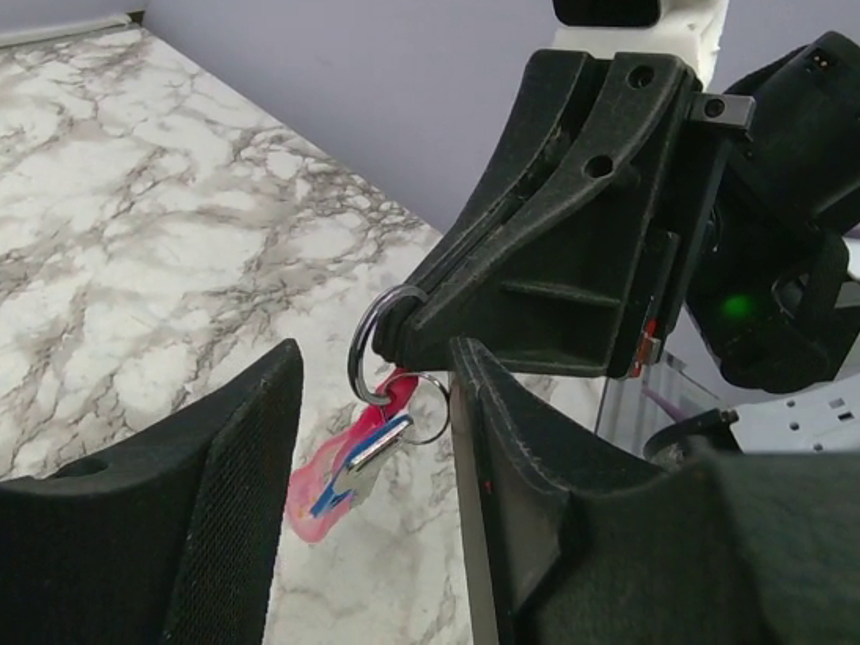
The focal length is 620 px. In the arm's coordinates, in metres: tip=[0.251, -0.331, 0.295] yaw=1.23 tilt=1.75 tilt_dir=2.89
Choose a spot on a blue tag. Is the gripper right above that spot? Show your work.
Blue tag: at (365, 447)
Going straight down, the gripper lands: below the image
Error right in the image ~ 0.006 m
Error up in the image ~ -0.012 m (measured in the arm's xy plane; from this camera angle, the point appears above the landing spot)
Image right, in the arm's axes = (cos(yaw), sin(yaw)) = (cos(1.23), sin(1.23)) = (0.334, 0.942)
Image up, in the arm's axes = (-sin(yaw), cos(yaw)) = (-0.942, 0.334)
Move = error right * image right + error up * image up = 0.006 * (0.334, 0.942) + (-0.012) * (-0.942, 0.334) = (0.013, 0.002) m
Goal = tip + move = (0.251, -0.331) + (0.013, 0.002) = (0.264, -0.329) m
Length of the move = sqrt(0.013**2 + 0.002**2) = 0.013 m
Lined up (within 0.02 m)? 0.013 < 0.02, so yes
